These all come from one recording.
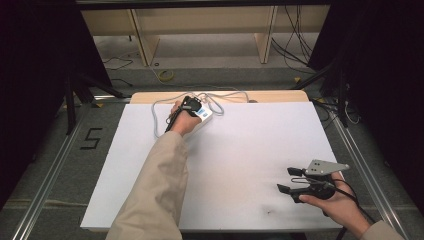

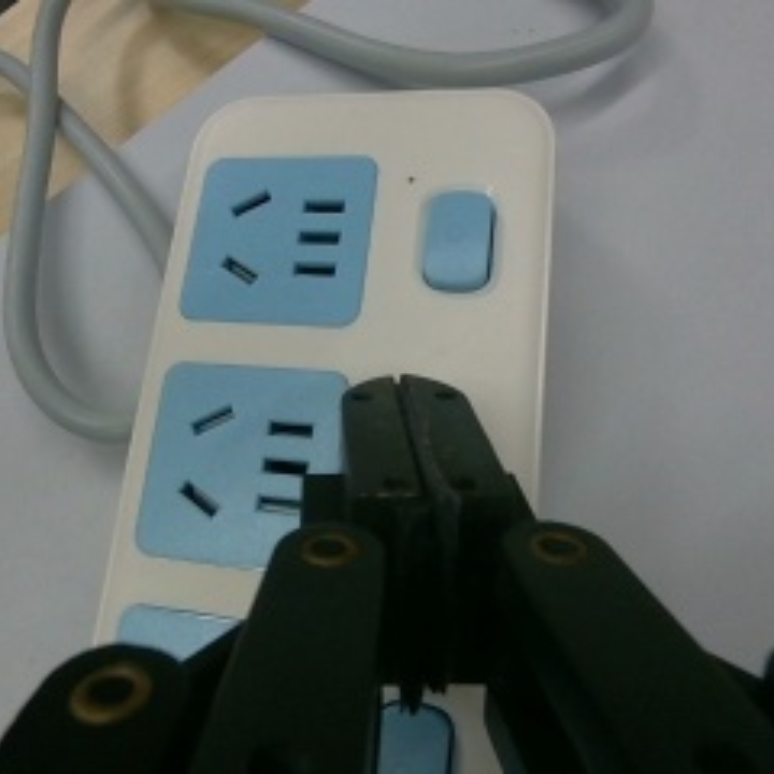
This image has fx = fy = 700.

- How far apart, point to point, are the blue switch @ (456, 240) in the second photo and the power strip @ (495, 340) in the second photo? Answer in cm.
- 1.9 centimetres
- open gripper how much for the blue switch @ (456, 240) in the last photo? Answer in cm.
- 1.2 centimetres
